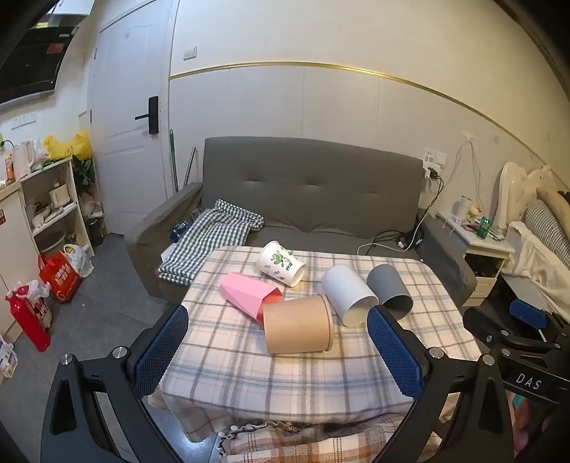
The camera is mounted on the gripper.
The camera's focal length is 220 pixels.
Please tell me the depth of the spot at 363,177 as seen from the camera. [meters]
0.951 m
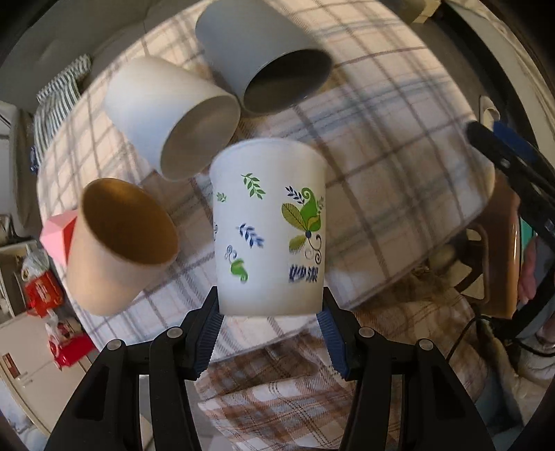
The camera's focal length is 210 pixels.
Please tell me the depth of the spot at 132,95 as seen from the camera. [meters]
0.092 m
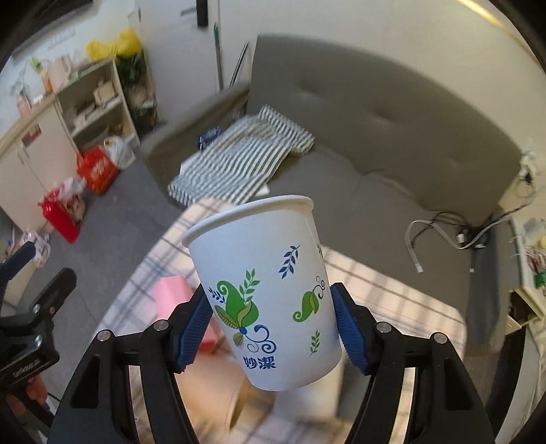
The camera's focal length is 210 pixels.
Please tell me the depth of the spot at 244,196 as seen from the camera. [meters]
0.617 m
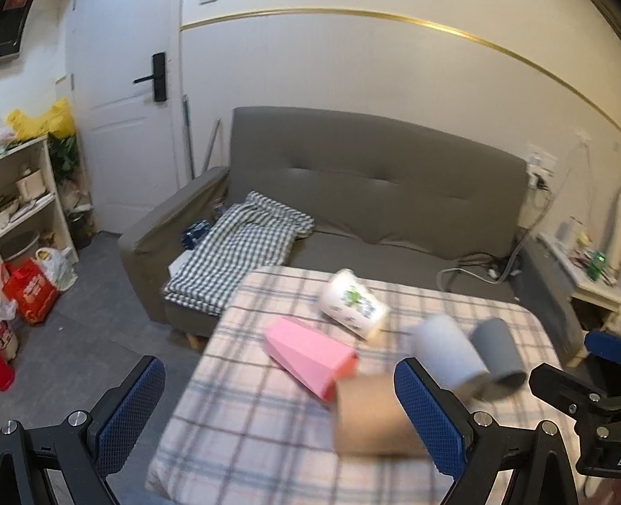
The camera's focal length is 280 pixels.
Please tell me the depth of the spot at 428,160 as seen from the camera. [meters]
0.869 m
